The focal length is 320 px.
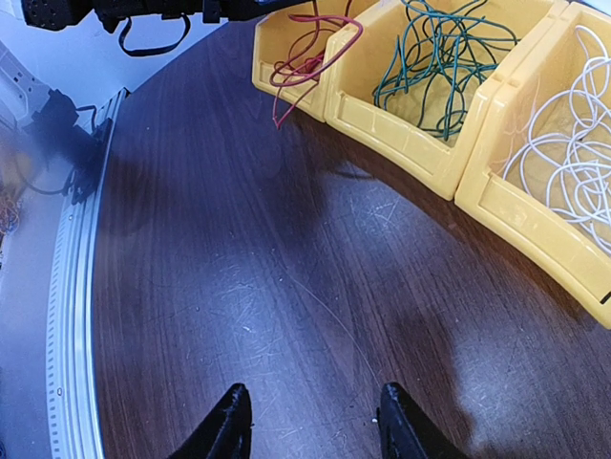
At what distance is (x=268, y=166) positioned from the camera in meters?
0.29

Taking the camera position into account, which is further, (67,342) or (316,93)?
(67,342)

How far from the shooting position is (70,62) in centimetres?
50.6

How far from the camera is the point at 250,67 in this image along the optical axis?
1.280ft

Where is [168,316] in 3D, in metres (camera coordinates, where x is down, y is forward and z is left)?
(0.079, 0.261, 0.125)

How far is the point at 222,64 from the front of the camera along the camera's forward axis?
431 millimetres

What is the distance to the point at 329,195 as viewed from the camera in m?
0.25

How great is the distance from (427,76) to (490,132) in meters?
0.14

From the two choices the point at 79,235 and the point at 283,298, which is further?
the point at 79,235

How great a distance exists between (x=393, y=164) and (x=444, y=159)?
68 mm

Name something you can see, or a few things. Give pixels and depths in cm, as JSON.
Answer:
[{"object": "worktop", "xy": [286, 239], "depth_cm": 24.6}]

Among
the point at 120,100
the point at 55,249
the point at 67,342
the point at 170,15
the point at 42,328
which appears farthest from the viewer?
the point at 120,100

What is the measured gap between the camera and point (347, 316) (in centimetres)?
20.1

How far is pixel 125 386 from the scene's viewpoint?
24.7 centimetres

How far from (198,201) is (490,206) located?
10.18 inches

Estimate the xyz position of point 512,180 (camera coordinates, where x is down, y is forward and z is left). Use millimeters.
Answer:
(-32, 189, -137)

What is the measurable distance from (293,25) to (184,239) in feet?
0.80

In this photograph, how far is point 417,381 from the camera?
166 millimetres
